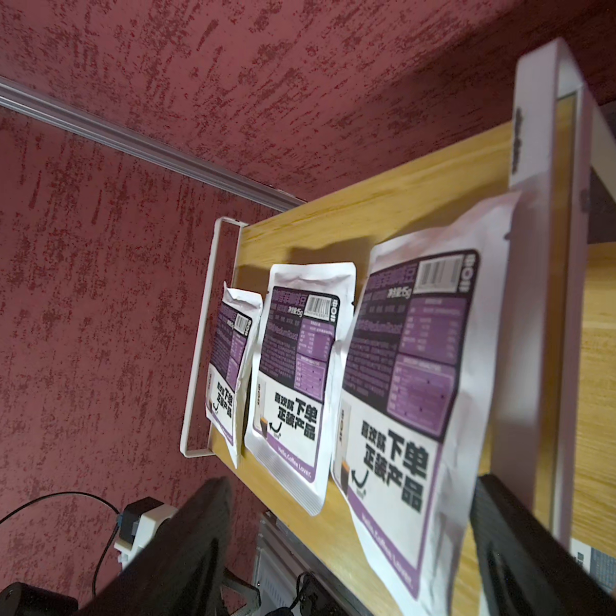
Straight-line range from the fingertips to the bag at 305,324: 11.5 centimetres.
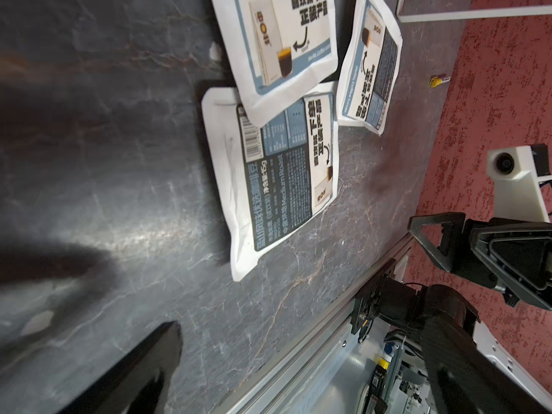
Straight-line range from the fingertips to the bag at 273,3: 13.4 centimetres.
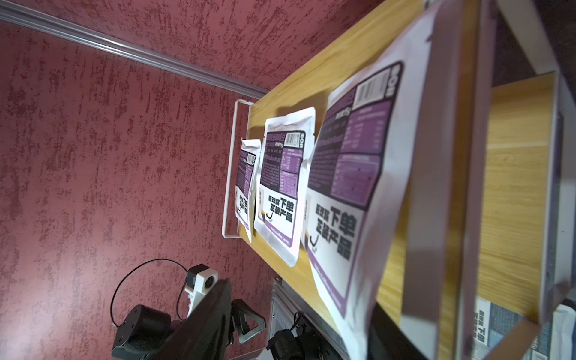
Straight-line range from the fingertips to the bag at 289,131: 13.0 centimetres.
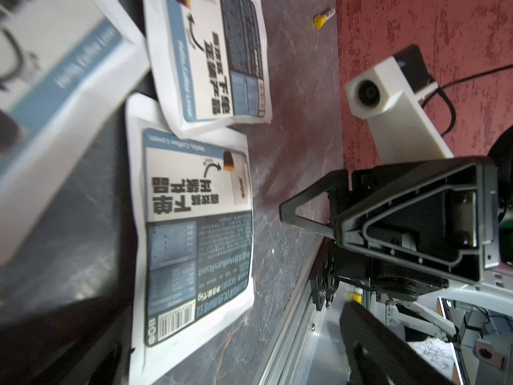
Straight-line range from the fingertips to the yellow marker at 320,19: 40.6 centimetres.
